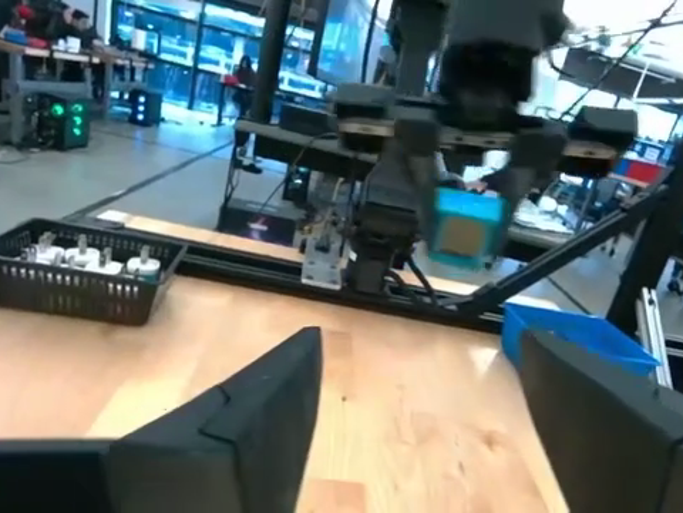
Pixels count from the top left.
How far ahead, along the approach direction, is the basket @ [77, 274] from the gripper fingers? About 271 millimeters
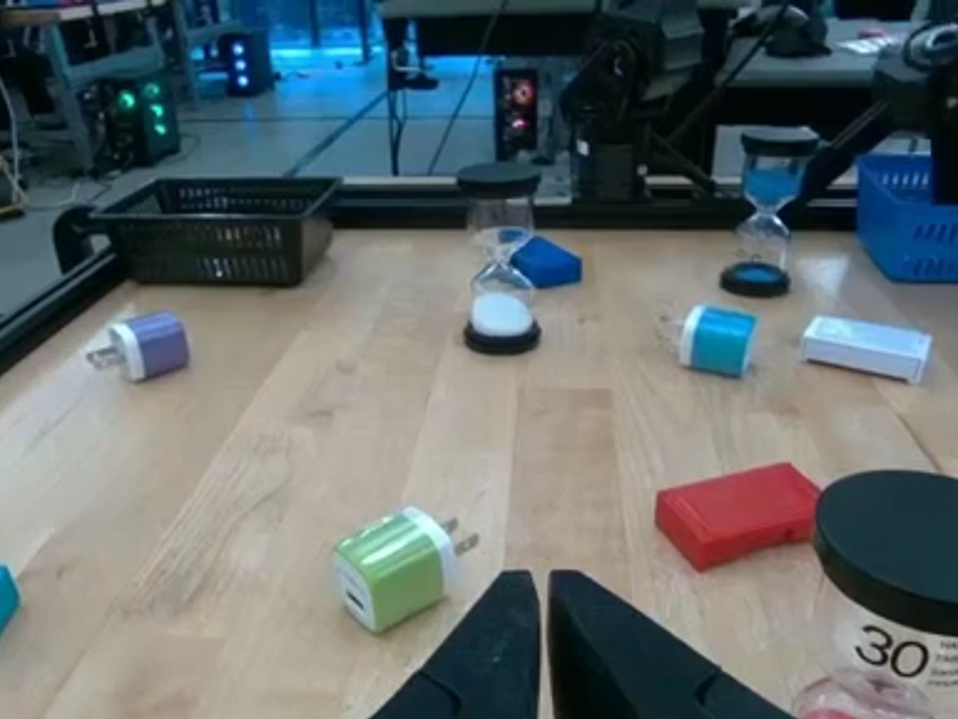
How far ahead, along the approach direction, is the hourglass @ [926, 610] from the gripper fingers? About 34 millimeters
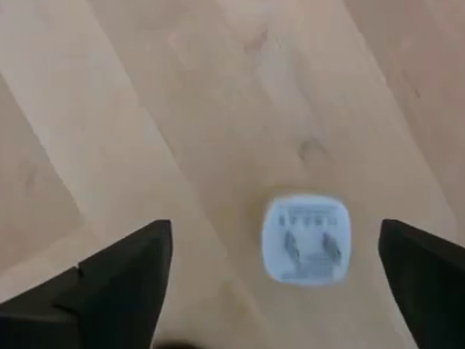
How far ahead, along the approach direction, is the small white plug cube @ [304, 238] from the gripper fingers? About 30 millimeters
